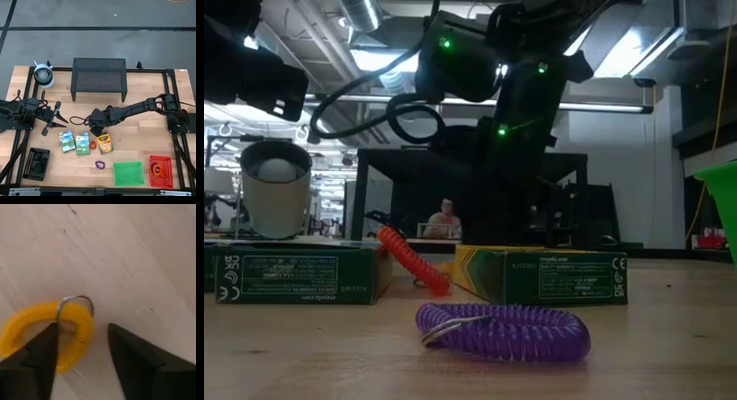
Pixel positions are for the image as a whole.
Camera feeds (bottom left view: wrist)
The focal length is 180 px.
Pixel (148,301) lies at roughly 0.119 m from the camera.
Pixel (49,345) lies at roughly 0.072 m from the camera.
Pixel (12,325) lies at roughly 0.090 m from the camera.
Pixel (86,330) lies at roughly 0.100 m from the camera.
Pixel (121,373) lies at roughly 0.090 m from the camera.
Pixel (1,249) lies at roughly 0.098 m from the camera.
In camera coordinates, pixel (188,221) has a depth of 0.125 m.
